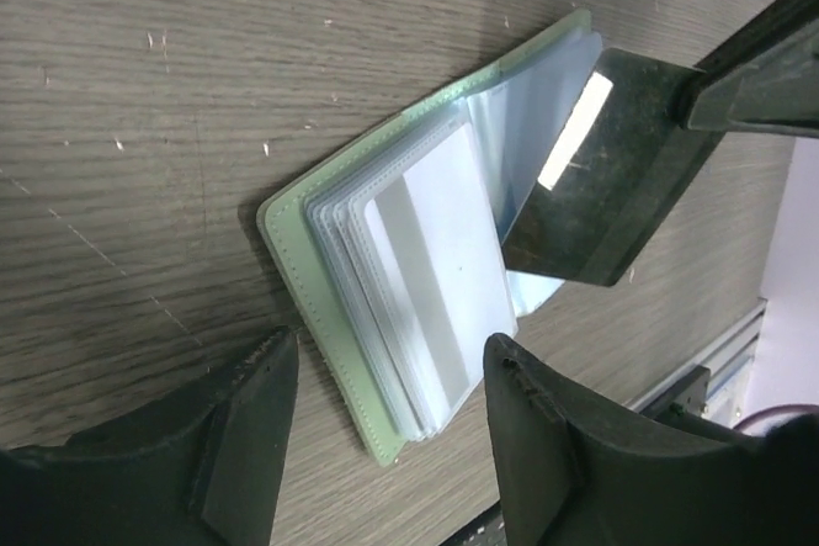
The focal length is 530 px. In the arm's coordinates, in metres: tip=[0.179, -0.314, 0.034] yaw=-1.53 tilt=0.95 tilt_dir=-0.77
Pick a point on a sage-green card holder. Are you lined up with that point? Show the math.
Sage-green card holder: at (416, 277)
Going straight down, the gripper lands at: (363, 335)
Offset right in the picture ≈ 0.017 m
Offset up in the picture ≈ 0.015 m
Picture right, in the arm's axes = (cos(yaw), sin(yaw)) = (cos(-1.53), sin(-1.53)) = (0.041, -0.999)
Picture up, in the arm's axes = (-sin(yaw), cos(yaw)) = (0.999, 0.041)
Move = offset right × picture right + offset up × picture up = 0.017 × (0.041, -0.999) + 0.015 × (0.999, 0.041) = (0.016, -0.016) m
Target = tip + move = (0.179, -0.314) + (0.016, -0.016) = (0.195, -0.330) m
Length of the move = √(0.016² + (-0.016)²) = 0.023 m
Lined up (within 0.02 m)? 0.023 ≥ 0.02, so no
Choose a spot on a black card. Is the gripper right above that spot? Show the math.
Black card: at (613, 191)
Going straight down, the gripper lands at: (363, 335)
Offset right in the picture ≈ 0.083 m
Offset up in the picture ≈ 0.039 m
Picture right, in the arm's axes = (cos(yaw), sin(yaw)) = (cos(-1.53), sin(-1.53)) = (0.041, -0.999)
Picture up, in the arm's axes = (-sin(yaw), cos(yaw)) = (0.999, 0.041)
Move = offset right × picture right + offset up × picture up = 0.083 × (0.041, -0.999) + 0.039 × (0.999, 0.041) = (0.042, -0.081) m
Target = tip + move = (0.179, -0.314) + (0.042, -0.081) = (0.221, -0.395) m
Length of the move = √(0.042² + (-0.081)²) = 0.091 m
Lined up (within 0.02 m)? 0.091 ≥ 0.02, so no
